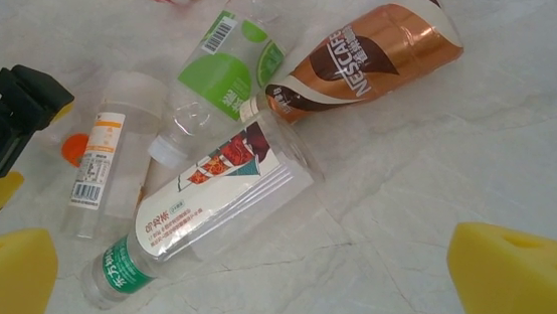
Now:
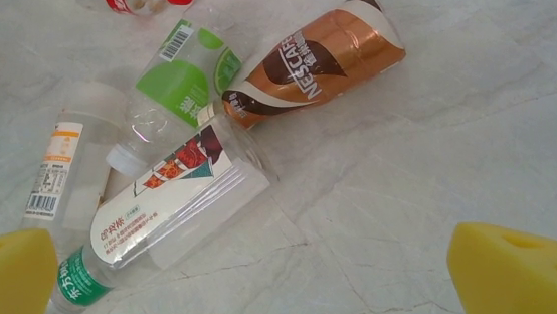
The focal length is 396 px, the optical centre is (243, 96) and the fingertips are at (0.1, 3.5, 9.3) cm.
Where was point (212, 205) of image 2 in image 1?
[257, 203]
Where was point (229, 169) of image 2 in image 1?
[277, 168]
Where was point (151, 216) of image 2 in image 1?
[196, 212]
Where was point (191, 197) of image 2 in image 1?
[237, 195]
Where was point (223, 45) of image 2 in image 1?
[267, 38]
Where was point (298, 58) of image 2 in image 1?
[348, 55]
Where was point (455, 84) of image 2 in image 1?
[516, 83]
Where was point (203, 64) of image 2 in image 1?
[247, 58]
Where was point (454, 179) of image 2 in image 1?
[512, 185]
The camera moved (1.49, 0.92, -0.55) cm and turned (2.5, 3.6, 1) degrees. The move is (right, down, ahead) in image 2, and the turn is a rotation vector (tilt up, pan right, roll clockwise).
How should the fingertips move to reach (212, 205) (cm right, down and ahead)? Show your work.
In image 1: (257, 203)
Lens distortion: small
With the camera's turn undone = (257, 203) rotated by (-2.5, -3.6, -1) degrees = (234, 222)
Parallax in x = 234 - 212 = 22 px
Pixels from centre = 234 - 243 = -9 px
Depth = (focal length * move right - pixels from centre * move ahead) / parallax = (396 * 1.49 - (-9) * (-0.55)) / 22 = (590.04 - 4.95) / 22 = 585.09 / 22 = 26.6 cm
Right of the camera = (x - centre x) * depth / focal length = (212 - 243) * 26.6 / 396 = -2.1 cm
Down from the camera = (y - centre y) * depth / focal length = (205 - 96) * 26.6 / 396 = 7.3 cm
From the fingertips = (right, down, depth) - fingertips = (-2.1, 7.3, 26.6) - (0.1, 3.5, 9.3) = (-2.2, 3.8, 17.3) cm
Would the fingertips close on that exact spot? no
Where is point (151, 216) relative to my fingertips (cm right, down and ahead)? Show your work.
In image 1: (196, 212)
Lens distortion: small
With the camera's turn undone = (196, 212) rotated by (-2.5, -3.6, -1) degrees = (172, 233)
Parallax in x = 172 - 151 = 21 px
Pixels from centre = 172 - 243 = -71 px
Depth = (focal length * move right - pixels from centre * move ahead) / parallax = (396 * 1.49 - (-71) * (-0.55)) / 21 = (590.04 - 39.05) / 21 = 550.99 / 21 = 26.2 cm
Right of the camera = (x - centre x) * depth / focal length = (151 - 243) * 26.2 / 396 = -6.1 cm
Down from the camera = (y - centre y) * depth / focal length = (216 - 96) * 26.2 / 396 = 7.9 cm
From the fingertips = (right, down, depth) - fingertips = (-6.1, 7.9, 26.2) - (0.1, 3.5, 9.3) = (-6.2, 4.4, 16.9) cm
Would the fingertips close on that exact spot? no
